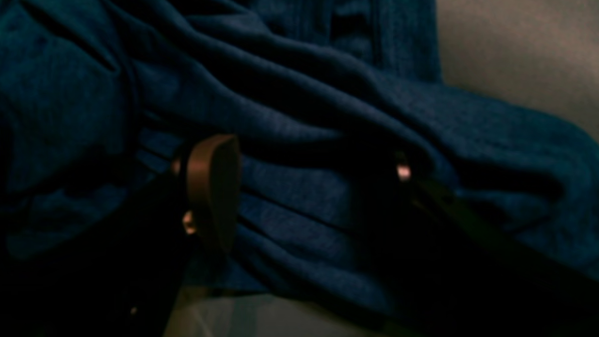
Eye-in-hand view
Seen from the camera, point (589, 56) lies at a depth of 4 in.
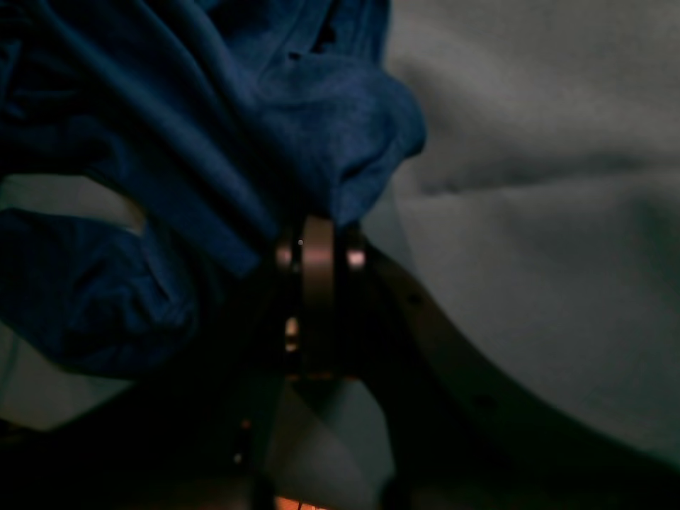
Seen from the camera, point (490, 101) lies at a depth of 8 in.
